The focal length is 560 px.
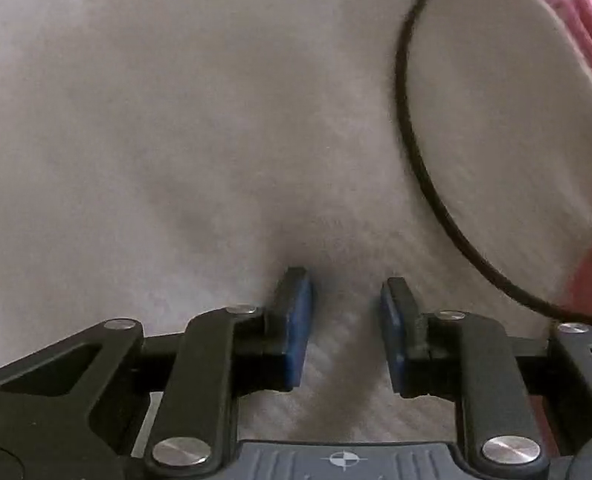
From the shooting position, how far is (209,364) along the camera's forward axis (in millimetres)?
86

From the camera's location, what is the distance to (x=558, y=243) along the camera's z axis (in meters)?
0.182

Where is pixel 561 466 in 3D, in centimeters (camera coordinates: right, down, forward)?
(3.1, 2.9, 5.9)

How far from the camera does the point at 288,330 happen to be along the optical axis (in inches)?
4.21

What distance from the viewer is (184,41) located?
173mm

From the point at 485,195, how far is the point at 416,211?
2.8 cm

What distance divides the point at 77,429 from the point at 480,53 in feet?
0.635

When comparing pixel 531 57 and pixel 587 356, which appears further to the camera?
pixel 531 57

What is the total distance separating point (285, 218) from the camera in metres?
0.163

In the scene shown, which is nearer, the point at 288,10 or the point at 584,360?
the point at 584,360

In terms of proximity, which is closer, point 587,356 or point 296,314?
point 587,356

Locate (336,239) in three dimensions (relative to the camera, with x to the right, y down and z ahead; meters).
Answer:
(0.012, 0.000, 0.162)

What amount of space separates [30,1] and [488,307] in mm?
182

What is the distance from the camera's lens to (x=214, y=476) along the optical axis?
2.39 inches

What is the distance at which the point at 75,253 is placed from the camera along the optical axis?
14.3 centimetres

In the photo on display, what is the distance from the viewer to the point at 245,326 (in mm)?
105

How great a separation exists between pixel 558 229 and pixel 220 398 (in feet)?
0.498

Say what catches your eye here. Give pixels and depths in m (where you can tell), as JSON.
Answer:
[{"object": "black cable", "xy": [412, 132]}, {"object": "white T-shirt", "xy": [85, 58], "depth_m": 0.161}]
